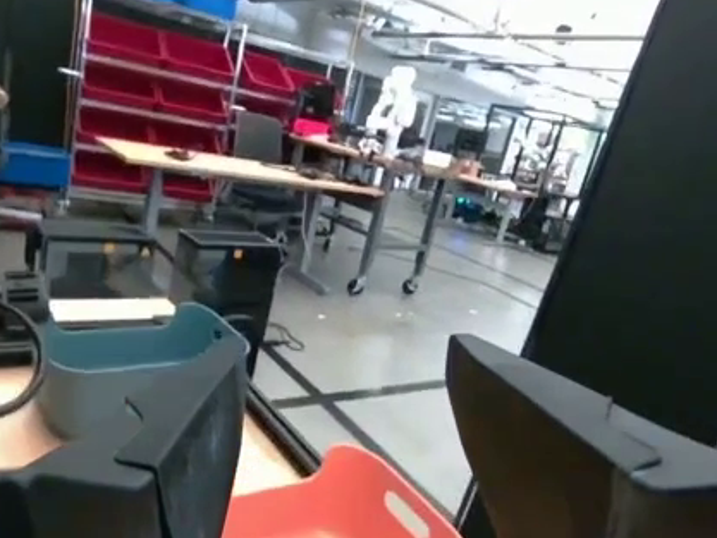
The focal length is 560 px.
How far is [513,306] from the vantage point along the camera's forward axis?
182.11 inches

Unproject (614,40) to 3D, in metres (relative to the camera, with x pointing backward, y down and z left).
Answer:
(-5.339, -2.098, -2.323)

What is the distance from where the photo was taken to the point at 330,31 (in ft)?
17.102

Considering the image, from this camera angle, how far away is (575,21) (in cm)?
544.5

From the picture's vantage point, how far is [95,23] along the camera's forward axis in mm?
3441

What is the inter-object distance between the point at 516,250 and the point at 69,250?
192.75 inches

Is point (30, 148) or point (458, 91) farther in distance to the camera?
point (458, 91)

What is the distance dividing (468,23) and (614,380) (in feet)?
16.498

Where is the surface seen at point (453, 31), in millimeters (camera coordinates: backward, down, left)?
(-5533, -2321, -905)

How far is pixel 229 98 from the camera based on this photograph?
3.999 metres

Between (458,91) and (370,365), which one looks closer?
(370,365)

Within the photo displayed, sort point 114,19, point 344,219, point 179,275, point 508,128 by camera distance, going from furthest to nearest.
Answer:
point 508,128 > point 344,219 > point 114,19 > point 179,275

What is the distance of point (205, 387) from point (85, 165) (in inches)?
158.94

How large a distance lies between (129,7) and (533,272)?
13.901ft

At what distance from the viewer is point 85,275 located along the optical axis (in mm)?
2241

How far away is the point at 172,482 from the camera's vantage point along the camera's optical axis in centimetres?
6.4

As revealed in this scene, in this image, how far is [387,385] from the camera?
8.877 feet

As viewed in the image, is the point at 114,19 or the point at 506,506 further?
the point at 114,19

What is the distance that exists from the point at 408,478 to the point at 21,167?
114.09 inches

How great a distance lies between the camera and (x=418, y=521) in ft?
1.409

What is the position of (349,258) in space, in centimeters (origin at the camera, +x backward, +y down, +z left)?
(-469.8, -8.6, 8.8)

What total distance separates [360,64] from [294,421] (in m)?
4.125

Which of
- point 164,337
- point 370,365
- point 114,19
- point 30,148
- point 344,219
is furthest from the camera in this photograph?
point 344,219
